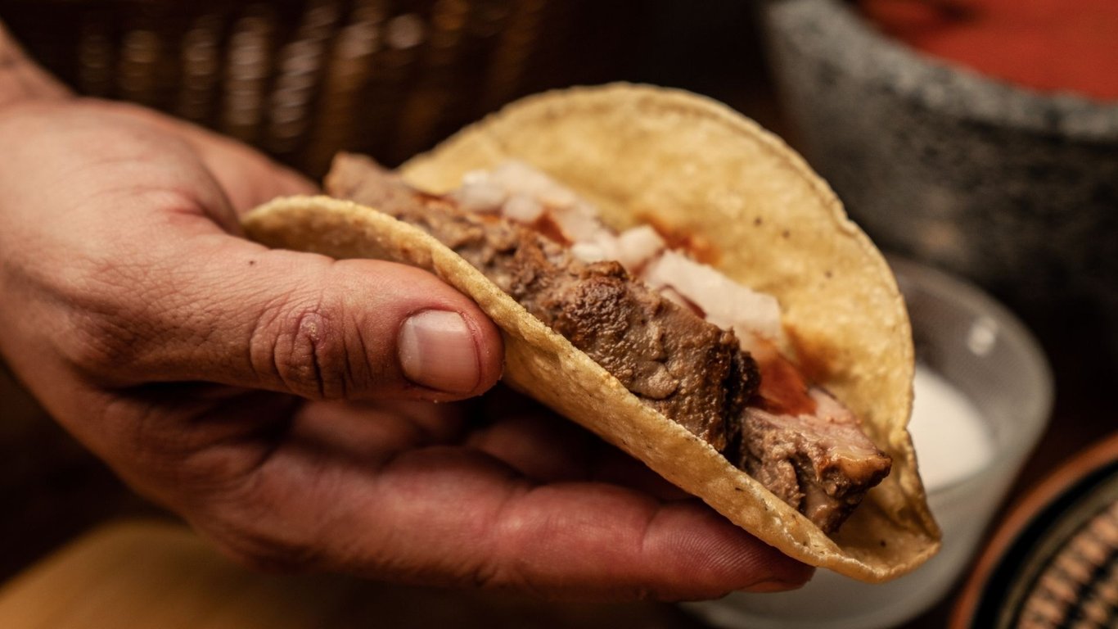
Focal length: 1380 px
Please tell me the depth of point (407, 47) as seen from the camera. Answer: Somewhere near 0.354 m.
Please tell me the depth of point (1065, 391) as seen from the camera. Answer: Somewhere near 0.363 m.
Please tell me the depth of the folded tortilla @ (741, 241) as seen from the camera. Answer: Somewhere near 0.270 m.
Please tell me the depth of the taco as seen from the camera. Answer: Somewhere near 0.236 m.
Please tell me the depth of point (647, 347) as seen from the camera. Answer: Somewhere near 0.234 m.
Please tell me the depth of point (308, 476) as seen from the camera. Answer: Somewhere near 0.258 m.
